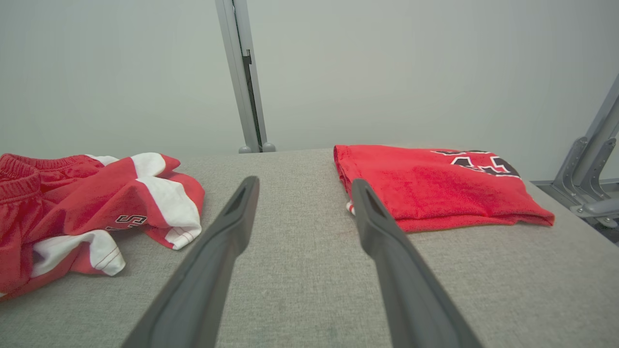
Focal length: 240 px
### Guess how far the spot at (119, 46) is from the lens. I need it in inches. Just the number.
22.1

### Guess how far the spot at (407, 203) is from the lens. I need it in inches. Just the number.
9.4

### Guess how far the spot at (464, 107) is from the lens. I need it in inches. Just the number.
25.9

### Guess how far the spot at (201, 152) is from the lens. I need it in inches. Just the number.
28.0

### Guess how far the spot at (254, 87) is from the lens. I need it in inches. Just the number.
24.8

